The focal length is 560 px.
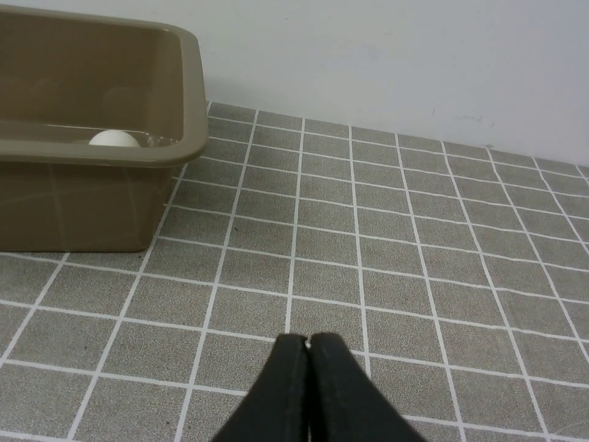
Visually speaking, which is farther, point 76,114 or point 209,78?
point 209,78

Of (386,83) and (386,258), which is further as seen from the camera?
(386,83)

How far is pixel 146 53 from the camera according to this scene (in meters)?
0.45

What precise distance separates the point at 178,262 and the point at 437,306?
0.18 metres

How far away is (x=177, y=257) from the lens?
1.242 feet

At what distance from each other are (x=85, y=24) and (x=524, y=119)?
42.6 centimetres

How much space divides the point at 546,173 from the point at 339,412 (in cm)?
57.0

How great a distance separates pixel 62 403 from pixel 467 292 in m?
0.27

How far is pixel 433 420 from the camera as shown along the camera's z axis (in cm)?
30.6

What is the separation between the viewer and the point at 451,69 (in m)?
0.55

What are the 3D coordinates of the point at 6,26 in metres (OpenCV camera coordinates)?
(-0.218, -0.148, 0.425)

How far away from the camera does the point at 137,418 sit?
27.5 centimetres

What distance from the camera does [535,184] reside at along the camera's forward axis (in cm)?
56.3

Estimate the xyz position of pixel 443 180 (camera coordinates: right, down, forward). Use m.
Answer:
(0.142, -0.038, 0.534)

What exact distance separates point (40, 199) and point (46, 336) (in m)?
0.08

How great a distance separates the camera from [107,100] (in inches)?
18.42

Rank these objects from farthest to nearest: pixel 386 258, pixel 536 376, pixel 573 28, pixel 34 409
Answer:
pixel 573 28 > pixel 386 258 > pixel 536 376 > pixel 34 409

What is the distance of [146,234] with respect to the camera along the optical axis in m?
0.36

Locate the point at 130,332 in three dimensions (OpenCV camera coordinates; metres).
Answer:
(-0.094, 0.064, 0.318)

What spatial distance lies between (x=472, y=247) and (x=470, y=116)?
187mm

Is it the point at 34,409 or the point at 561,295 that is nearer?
the point at 34,409

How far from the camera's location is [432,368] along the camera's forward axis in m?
0.34

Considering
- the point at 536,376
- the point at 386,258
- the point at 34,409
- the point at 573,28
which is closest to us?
the point at 34,409
